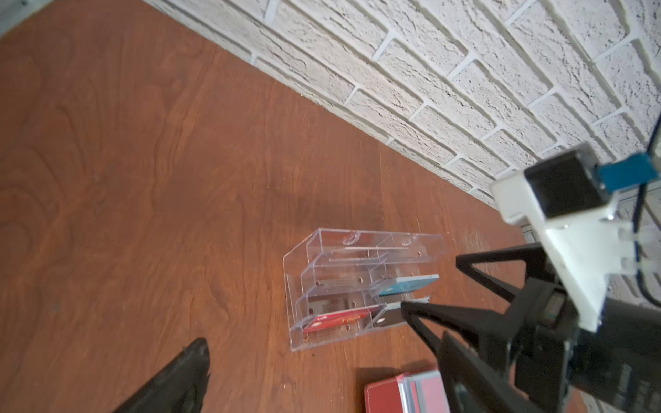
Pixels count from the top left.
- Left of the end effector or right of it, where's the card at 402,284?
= right
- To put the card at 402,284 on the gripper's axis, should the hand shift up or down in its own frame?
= down
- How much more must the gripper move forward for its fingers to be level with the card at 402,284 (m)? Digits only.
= 0.162
